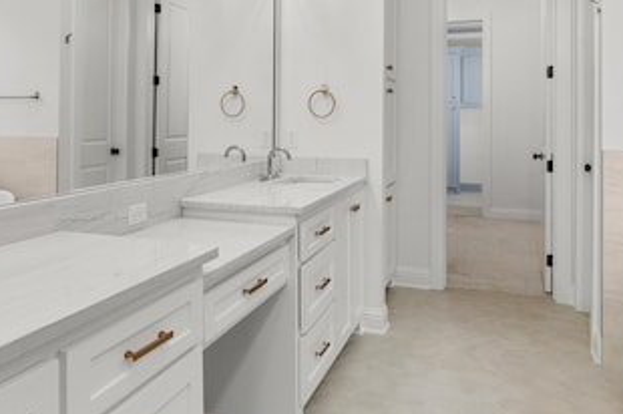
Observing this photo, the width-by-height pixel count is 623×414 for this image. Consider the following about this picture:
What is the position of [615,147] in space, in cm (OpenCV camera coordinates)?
(146, -31, 310)

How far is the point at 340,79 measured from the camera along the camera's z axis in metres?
3.34

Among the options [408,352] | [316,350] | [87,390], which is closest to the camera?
[87,390]

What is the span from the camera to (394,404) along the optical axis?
264 cm

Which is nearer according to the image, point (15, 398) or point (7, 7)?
point (15, 398)

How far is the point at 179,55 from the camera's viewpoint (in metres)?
2.34

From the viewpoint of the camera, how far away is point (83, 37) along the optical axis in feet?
5.67

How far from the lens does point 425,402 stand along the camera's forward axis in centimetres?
268

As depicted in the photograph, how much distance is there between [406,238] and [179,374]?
308 centimetres

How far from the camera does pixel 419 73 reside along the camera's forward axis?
13.5ft

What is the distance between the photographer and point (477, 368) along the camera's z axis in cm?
305

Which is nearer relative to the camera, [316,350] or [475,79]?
[316,350]

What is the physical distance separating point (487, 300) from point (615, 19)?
189 cm

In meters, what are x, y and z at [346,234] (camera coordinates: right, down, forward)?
(0.16, 0.12, 3.04)

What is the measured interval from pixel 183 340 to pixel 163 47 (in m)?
1.27

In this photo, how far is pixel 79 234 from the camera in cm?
164

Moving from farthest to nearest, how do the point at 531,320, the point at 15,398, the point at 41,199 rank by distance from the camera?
the point at 531,320 > the point at 41,199 > the point at 15,398

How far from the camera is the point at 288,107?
3435 millimetres

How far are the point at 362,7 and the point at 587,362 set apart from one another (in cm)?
211

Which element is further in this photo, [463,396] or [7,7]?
[463,396]

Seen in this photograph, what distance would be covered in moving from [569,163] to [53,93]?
11.0 ft

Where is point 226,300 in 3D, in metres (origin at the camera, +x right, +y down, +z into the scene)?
(-0.25, 0.26, 1.74)

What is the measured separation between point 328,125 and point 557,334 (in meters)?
1.68
